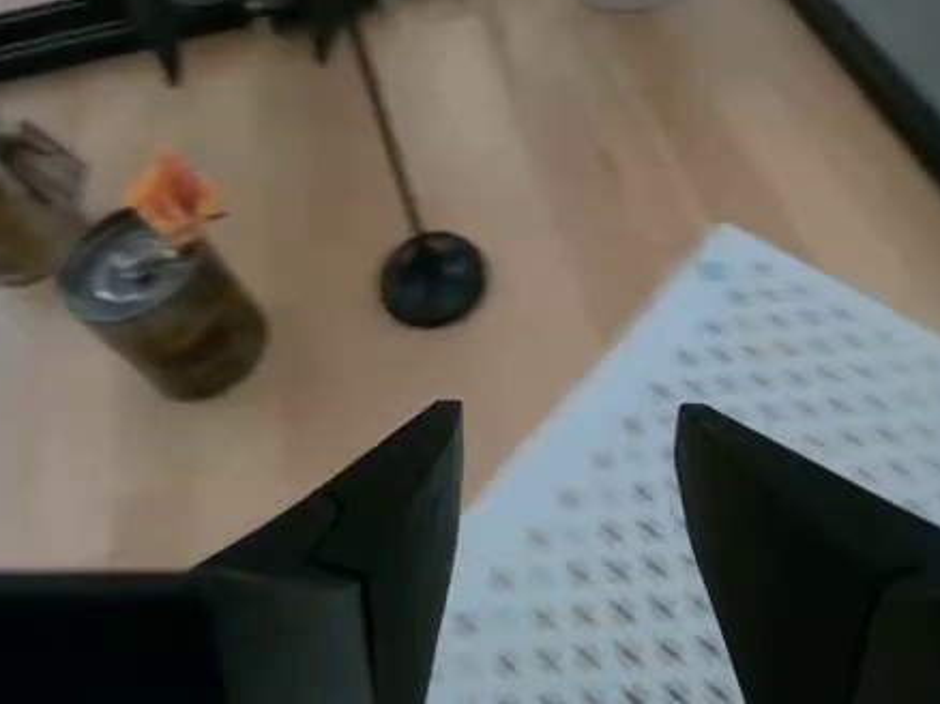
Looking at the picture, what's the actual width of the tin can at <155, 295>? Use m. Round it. about 0.07 m
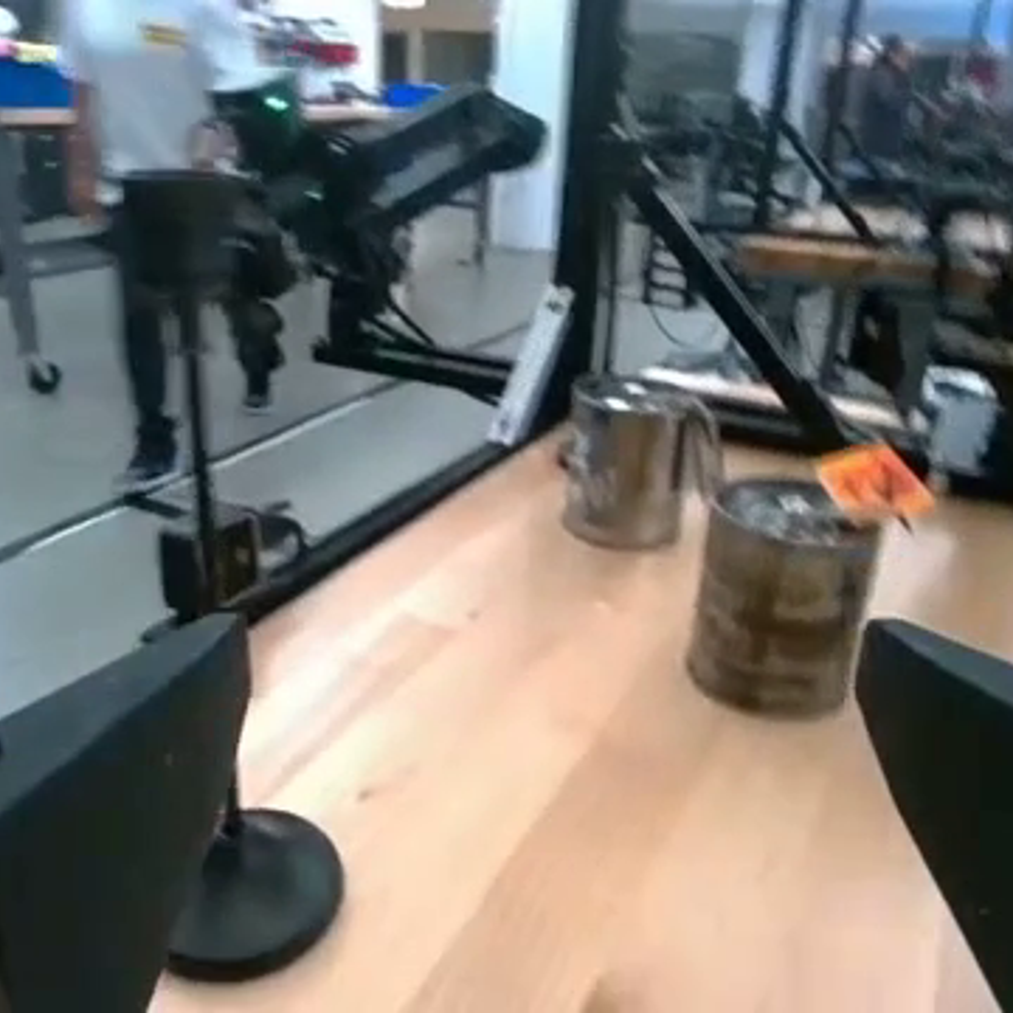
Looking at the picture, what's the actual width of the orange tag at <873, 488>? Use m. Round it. about 0.04 m
